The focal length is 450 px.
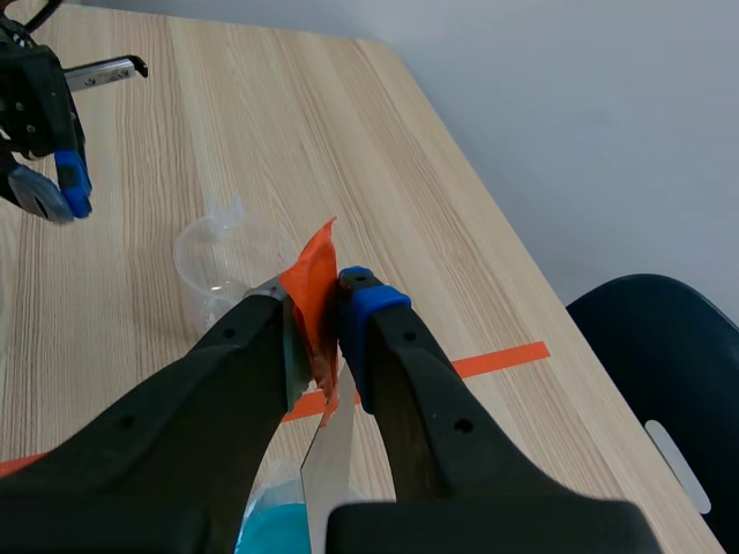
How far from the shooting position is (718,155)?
79.2cm

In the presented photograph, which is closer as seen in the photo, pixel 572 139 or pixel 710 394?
pixel 710 394

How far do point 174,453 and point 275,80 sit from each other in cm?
69.9

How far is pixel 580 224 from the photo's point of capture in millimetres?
994

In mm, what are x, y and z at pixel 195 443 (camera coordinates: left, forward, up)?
(28, 70, -27)

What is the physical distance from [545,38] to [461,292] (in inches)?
20.64

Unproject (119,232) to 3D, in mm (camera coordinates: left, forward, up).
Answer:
(254, 444, 41)

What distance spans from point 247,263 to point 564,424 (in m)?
0.362

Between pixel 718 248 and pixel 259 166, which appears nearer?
pixel 259 166

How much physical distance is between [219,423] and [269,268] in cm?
39.9

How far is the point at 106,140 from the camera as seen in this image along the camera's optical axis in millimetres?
511

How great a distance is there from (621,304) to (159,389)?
604 millimetres

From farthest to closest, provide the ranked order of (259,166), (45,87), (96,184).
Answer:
(259,166) → (96,184) → (45,87)

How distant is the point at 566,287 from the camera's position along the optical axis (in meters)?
1.135

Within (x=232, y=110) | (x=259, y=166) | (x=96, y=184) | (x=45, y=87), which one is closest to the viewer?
(x=45, y=87)

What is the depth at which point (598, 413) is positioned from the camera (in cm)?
47.4

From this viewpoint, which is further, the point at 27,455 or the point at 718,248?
the point at 718,248

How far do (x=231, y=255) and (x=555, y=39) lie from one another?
2.170 feet

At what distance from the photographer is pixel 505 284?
1.810 ft

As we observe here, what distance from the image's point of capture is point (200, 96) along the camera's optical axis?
60.3cm

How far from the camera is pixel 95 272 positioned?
411 millimetres

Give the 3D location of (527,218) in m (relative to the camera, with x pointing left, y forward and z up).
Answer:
(-0.343, 1.027, 0.127)

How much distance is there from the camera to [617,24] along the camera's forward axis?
71.7 cm
